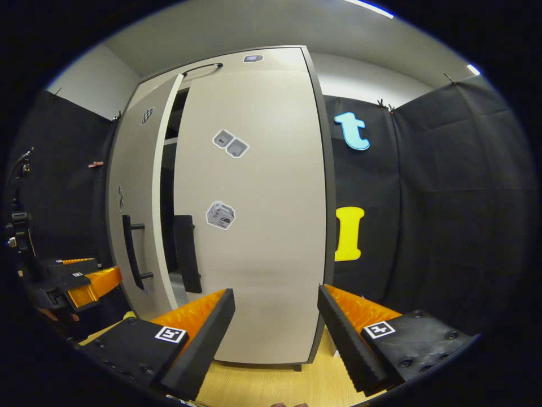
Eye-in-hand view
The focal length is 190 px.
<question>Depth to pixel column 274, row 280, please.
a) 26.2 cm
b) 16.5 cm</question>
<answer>a)</answer>
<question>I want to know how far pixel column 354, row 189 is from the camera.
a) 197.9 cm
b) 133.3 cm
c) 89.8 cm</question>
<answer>c)</answer>
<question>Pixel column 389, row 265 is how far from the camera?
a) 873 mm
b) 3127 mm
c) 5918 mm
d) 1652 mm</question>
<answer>a)</answer>
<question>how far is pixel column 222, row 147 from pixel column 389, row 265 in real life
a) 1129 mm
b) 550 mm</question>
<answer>a)</answer>
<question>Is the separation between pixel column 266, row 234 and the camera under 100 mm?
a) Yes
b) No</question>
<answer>b)</answer>
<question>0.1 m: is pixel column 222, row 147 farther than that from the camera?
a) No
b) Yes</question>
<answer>b)</answer>
